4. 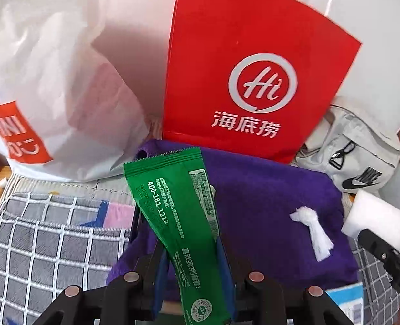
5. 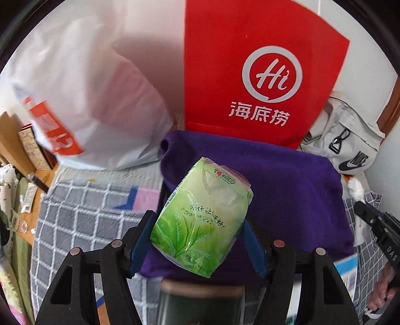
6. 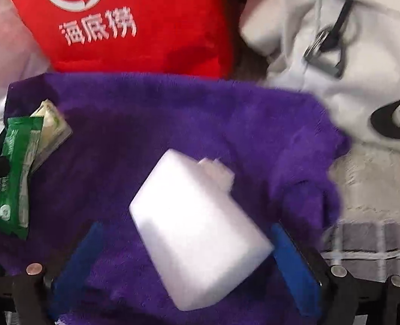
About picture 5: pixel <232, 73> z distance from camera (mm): 156
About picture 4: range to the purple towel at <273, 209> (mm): 289
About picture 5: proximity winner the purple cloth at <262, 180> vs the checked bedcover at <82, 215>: checked bedcover
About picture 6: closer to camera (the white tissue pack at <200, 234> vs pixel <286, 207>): white tissue pack at <200, 234>
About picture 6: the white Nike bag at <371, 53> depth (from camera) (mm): 118
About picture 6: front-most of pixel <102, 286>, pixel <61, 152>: pixel <102, 286>
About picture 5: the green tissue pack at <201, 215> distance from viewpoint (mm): 100
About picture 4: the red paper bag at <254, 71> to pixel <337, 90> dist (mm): 128
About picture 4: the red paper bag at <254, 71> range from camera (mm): 205
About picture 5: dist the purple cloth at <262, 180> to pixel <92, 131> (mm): 254
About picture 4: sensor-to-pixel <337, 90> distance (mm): 215
